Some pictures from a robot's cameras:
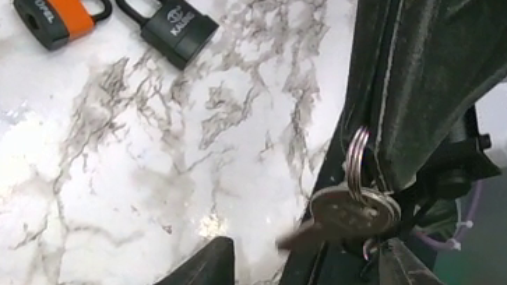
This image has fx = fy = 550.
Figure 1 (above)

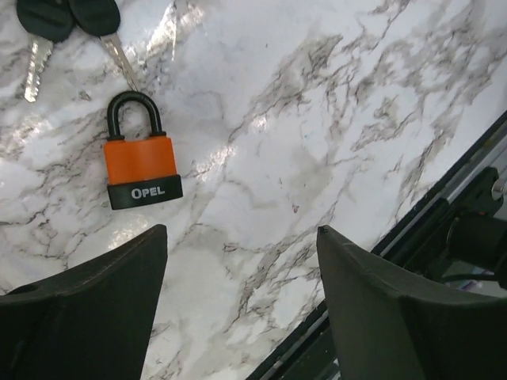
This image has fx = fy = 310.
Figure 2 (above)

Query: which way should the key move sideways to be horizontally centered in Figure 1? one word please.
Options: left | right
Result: left
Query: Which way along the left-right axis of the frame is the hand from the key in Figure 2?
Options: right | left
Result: right
